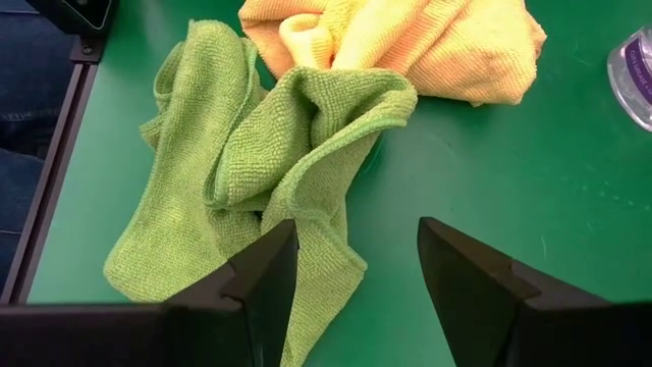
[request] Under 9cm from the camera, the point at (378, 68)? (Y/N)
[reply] N
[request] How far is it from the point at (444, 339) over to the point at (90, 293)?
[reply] 22.8cm
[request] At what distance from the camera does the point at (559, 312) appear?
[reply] 5.1cm
